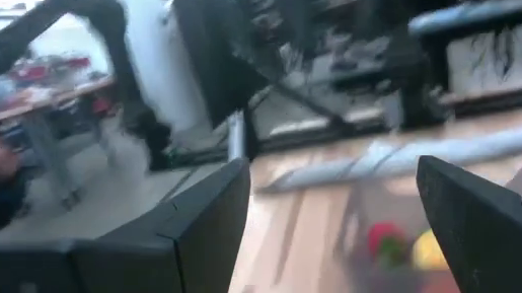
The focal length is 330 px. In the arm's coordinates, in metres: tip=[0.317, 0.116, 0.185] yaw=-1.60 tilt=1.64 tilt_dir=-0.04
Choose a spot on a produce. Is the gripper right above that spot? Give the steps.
Produce: at (398, 244)
Spot straight below the gripper: below the picture
Gap right in the picture ~ 0.048 m
Gap up in the picture ~ 0.174 m
Picture right, in the arm's axes = (cos(yaw), sin(yaw)) = (cos(-1.60), sin(-1.60)) = (-0.029, -1.000)
Picture up, in the arm's axes = (-sin(yaw), cos(yaw)) = (1.000, -0.029)
Move = gap right * picture right + gap up * picture up = 0.048 * (-0.029, -1.000) + 0.174 * (1.000, -0.029) = (0.173, -0.053) m
Goal = tip + move = (0.317, 0.116) + (0.173, -0.053) = (0.490, 0.063) m
Length of the move = sqrt(0.173**2 + (-0.053)**2) = 0.181 m
Lined up (within 0.02 m)? 0.181 >= 0.02, so no
